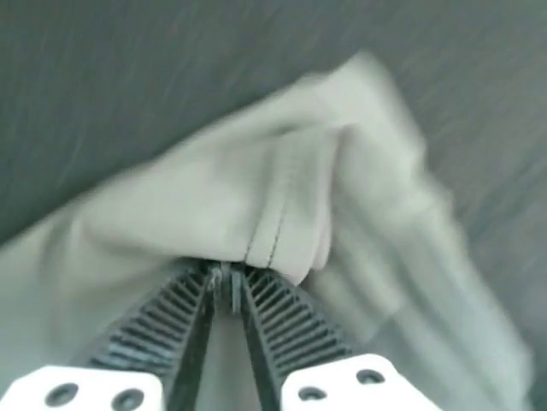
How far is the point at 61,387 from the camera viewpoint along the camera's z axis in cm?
8.0

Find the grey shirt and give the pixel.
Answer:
[282,197]

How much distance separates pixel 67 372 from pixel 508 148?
0.173 metres

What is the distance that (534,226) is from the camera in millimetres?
155

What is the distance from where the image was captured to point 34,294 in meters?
0.154

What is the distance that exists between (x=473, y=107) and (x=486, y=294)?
78 millimetres

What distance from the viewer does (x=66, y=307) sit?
0.498 ft

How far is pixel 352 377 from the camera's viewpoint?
0.084 m

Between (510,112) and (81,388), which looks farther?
(510,112)

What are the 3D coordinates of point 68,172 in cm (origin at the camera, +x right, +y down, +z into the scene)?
(-8.7, -1.2, 16.5)

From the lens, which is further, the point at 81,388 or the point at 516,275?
the point at 516,275

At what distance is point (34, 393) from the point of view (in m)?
0.077

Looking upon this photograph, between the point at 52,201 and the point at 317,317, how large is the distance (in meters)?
0.123

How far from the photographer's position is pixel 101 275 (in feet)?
0.495

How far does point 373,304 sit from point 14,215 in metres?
0.154

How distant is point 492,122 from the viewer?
0.165m

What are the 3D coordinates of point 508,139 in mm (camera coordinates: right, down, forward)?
(99, -26, 163)

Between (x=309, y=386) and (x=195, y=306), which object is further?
(x=195, y=306)
